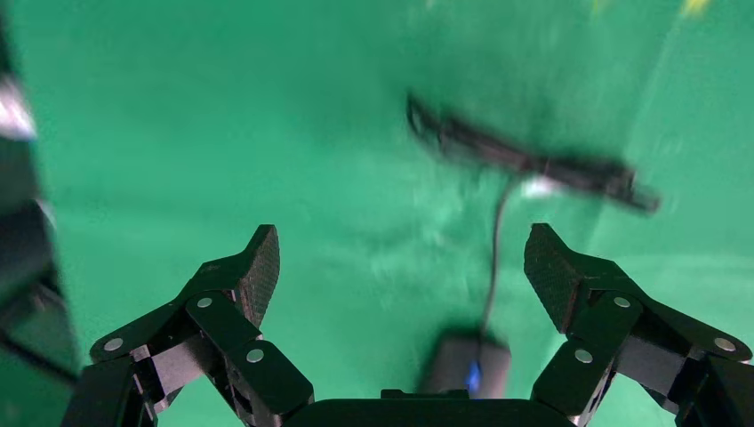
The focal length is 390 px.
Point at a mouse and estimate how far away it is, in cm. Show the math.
Position in the image: (469, 362)
Opposite edges: (430, 360), (509, 367)
Apparent size = √((509 − 430)² + (367 − 360)²) = 79 px
Actual size ≈ 5.8 cm
Distance from the camera = focal length × actual size / apparent size = 390 × 5.8 / 79 = 28.6 cm
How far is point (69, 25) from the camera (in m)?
0.175
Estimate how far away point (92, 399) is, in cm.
7.1
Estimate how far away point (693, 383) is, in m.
0.087
